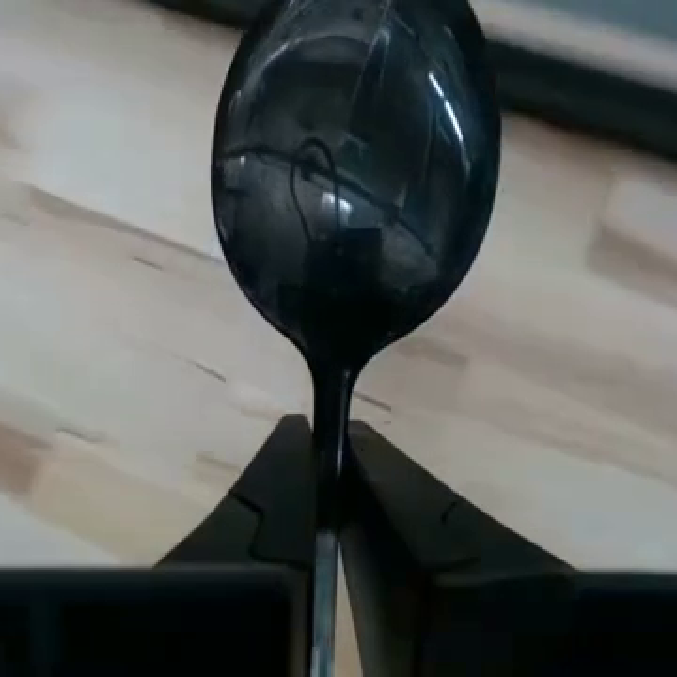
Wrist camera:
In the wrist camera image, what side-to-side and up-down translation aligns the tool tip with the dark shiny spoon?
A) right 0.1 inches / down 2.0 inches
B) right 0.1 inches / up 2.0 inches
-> B) right 0.1 inches / up 2.0 inches
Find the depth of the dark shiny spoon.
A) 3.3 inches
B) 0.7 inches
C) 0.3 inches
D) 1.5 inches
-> A) 3.3 inches
